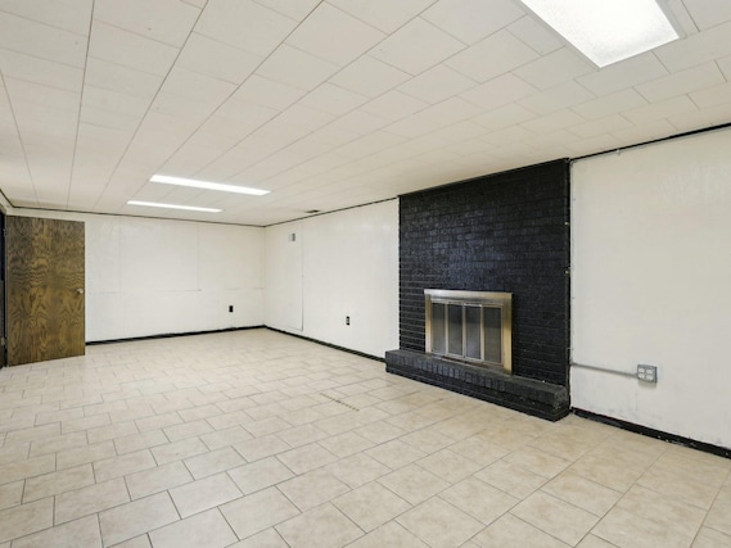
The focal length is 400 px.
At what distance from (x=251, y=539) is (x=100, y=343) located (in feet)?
24.8

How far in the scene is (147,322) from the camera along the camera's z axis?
865cm

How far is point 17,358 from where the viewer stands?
623 cm

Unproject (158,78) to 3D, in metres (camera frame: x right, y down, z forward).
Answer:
(-1.31, -1.24, 2.48)

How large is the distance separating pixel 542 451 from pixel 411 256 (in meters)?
3.24

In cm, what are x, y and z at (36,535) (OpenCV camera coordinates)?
(-189, 151, 225)

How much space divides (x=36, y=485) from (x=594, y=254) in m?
5.16

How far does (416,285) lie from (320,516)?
151 inches

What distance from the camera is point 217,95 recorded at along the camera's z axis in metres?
2.72

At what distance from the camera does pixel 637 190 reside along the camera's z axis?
12.4 ft

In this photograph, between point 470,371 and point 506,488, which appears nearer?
point 506,488

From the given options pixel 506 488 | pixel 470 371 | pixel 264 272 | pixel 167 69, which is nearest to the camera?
pixel 167 69

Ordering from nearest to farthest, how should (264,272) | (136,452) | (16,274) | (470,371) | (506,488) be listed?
(506,488) → (136,452) → (470,371) → (16,274) → (264,272)

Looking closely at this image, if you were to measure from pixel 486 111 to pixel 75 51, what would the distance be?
2.64 metres

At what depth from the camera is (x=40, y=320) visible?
21.2 ft

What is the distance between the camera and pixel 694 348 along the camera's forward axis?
11.4ft

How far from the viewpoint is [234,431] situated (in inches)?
148

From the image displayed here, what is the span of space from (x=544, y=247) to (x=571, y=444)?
2.01 meters

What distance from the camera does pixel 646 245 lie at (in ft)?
12.3

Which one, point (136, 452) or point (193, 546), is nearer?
point (193, 546)

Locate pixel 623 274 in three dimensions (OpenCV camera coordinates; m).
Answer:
(2.52, 0.00, 3.90)

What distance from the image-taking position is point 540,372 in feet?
14.5

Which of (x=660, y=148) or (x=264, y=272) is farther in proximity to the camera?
(x=264, y=272)
